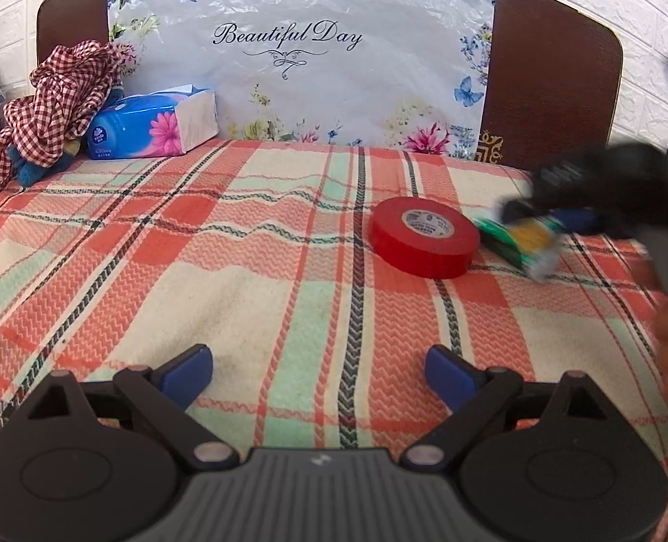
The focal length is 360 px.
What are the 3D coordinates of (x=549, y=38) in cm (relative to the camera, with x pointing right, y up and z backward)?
(27.1, 28.5, -31.4)

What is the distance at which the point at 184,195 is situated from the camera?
0.264 metres

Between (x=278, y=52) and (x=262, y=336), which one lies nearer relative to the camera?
(x=262, y=336)

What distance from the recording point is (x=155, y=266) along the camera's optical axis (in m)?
0.192

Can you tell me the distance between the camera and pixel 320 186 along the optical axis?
28.6 centimetres

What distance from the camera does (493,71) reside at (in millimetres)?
350

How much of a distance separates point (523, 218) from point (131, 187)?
314mm

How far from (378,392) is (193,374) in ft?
0.241

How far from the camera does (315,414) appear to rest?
131 mm

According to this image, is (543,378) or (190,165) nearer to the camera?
(543,378)

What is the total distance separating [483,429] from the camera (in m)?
0.069

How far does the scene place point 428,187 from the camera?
314 mm

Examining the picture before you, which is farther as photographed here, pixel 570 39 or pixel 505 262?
pixel 570 39

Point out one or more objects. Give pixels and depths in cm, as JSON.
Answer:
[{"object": "checked blanket", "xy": [232, 267], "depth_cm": 19.7}, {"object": "headboard", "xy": [549, 75], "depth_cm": 34.1}, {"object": "gingham cloth", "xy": [58, 99], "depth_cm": 25.6}, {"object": "tissue box", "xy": [155, 125], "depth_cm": 31.5}]

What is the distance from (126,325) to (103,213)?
5.32 inches

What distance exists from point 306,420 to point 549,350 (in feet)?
0.441

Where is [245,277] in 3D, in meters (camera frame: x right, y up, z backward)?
(-0.048, -0.003, -0.192)

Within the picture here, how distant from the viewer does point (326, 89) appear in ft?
1.245
